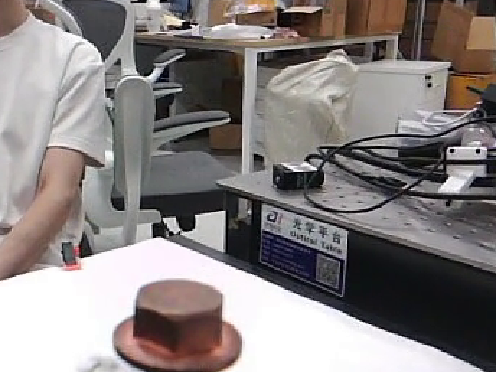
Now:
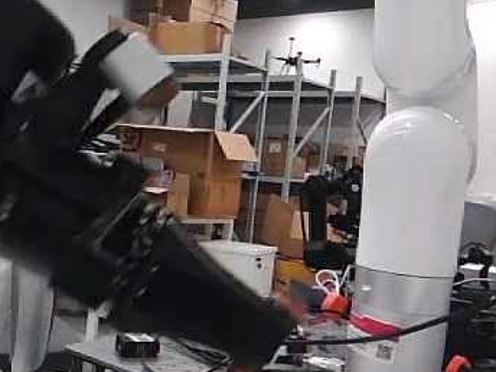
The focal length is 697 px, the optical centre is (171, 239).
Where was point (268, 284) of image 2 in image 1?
[440, 104]
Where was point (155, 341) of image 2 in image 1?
[318, 170]
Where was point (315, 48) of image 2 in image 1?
out of view
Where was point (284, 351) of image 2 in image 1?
[483, 171]
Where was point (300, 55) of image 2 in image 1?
out of view
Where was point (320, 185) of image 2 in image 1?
out of view
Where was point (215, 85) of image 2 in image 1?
out of view
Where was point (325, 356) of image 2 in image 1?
out of view
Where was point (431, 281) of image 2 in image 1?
out of view
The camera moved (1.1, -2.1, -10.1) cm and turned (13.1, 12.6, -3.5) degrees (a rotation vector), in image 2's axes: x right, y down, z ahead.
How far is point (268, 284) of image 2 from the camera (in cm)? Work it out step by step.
Match in image 1: (440, 104)
Lens distortion: small
With the camera's turn undone = (440, 104) rotated by (-13.1, -12.6, 3.5) degrees = (275, 279)
Disparity in x = 275 - 268 = 7 px, too small to triangulate
Estimated depth ≈ 379.1 cm
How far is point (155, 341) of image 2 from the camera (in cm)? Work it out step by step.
Match in image 1: (318, 170)
Lens distortion: small
With the camera's turn undone = (318, 170) rotated by (-13.1, -12.6, 3.5) degrees = (161, 335)
Disparity in x = 161 - 155 = 6 px, too small to triangulate
Estimated depth ≈ 87.6 cm
